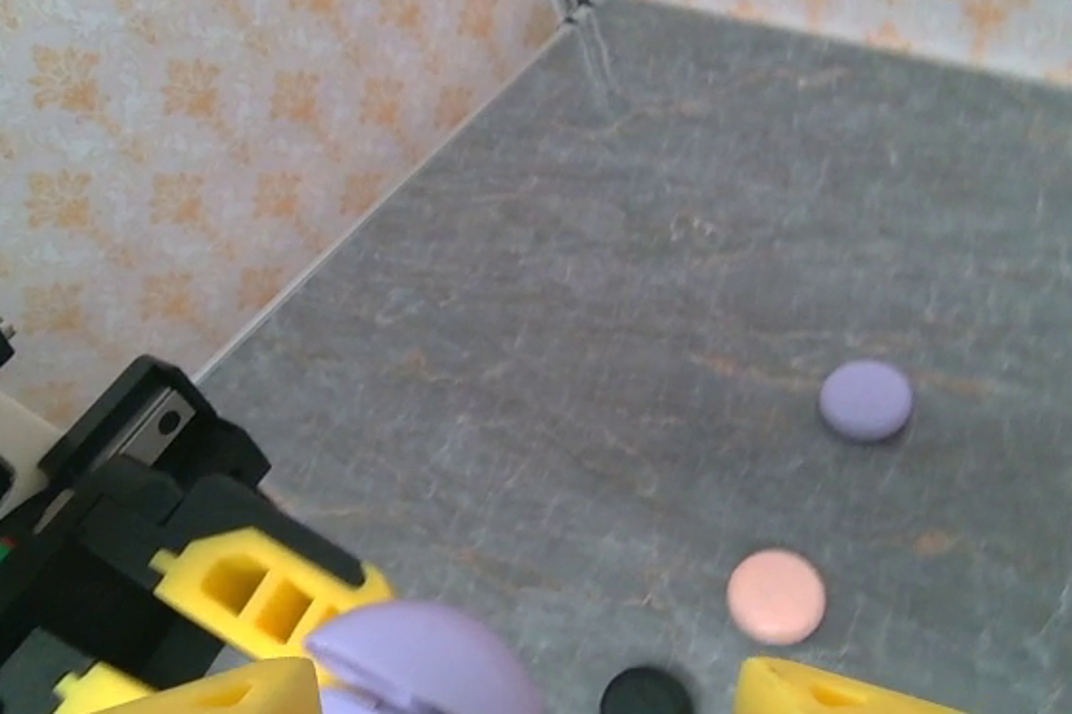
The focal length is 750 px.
Would the pink disc at <774, 592> turn out narrow enough for fingers spreading to 1 inch? (Y/N) Answer: N
Which way does the lilac disc at <868, 395> need to move, left or right, to be horizontally centred in the photo? Answer: left
If the robot picked up the lilac disc at <868, 395>, which way would it have to carry it in the image to reach the pink disc at <774, 592>, down or up? Answer: down
